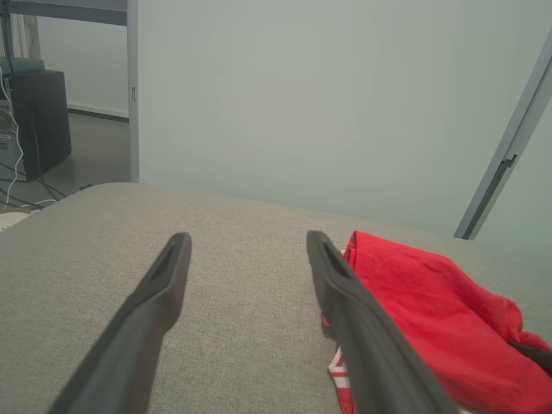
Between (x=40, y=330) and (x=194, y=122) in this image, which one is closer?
(x=40, y=330)

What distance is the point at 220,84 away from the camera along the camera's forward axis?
0.742m

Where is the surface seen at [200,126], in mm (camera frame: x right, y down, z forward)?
(-205, -219, 782)

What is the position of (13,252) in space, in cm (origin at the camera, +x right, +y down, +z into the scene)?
(-30.4, 5.2, 30.5)

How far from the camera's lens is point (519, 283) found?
16.76 inches

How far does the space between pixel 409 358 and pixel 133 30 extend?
2.809 ft

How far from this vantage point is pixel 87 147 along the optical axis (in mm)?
1973

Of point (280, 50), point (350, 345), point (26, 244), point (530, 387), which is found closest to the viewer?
point (350, 345)

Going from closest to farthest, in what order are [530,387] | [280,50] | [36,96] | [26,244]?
1. [530,387]
2. [26,244]
3. [280,50]
4. [36,96]

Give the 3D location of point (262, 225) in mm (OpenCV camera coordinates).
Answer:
(-21, 29, 455)

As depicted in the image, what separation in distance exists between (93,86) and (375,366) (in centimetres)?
332.4

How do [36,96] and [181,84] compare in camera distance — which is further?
[36,96]

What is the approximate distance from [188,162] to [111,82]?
2.442 meters

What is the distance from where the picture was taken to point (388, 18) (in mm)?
684

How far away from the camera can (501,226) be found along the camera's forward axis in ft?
2.846

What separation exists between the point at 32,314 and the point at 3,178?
54.15 inches

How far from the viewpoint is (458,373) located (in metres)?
0.220

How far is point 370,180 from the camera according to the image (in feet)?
2.698

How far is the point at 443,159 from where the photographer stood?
800 mm

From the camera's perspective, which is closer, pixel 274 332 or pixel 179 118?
pixel 274 332

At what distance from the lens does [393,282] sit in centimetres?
28.3

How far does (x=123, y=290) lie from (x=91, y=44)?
3.087 m

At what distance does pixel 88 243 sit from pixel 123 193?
0.161 m
